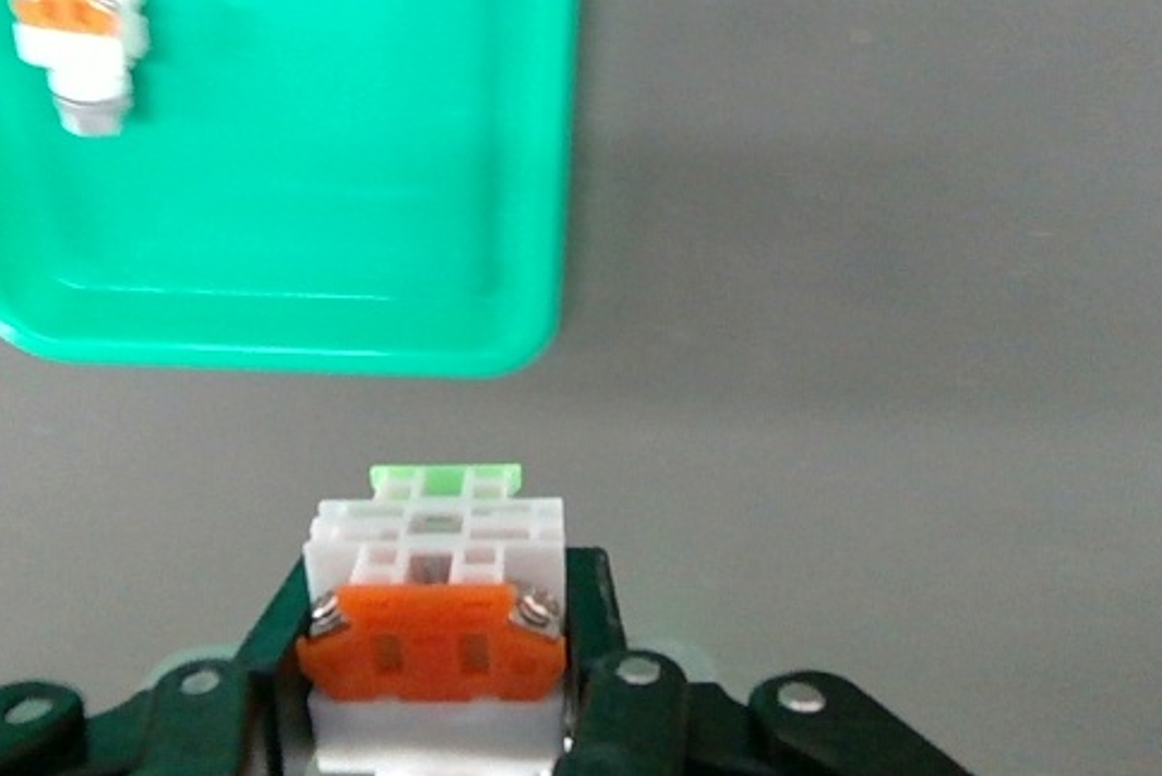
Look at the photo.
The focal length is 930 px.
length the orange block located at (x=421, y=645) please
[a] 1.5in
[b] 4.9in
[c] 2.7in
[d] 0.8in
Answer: [a]
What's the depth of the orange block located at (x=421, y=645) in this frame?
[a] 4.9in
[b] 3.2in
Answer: [a]
